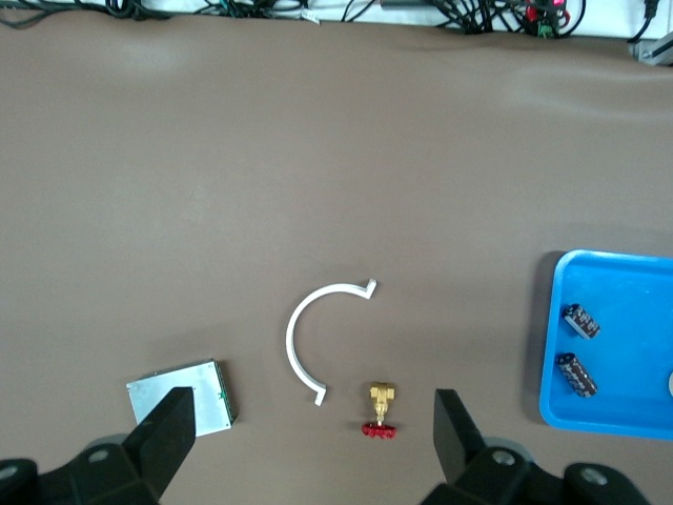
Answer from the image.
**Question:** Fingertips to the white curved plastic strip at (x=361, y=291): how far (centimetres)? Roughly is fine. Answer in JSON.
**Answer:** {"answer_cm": 44}

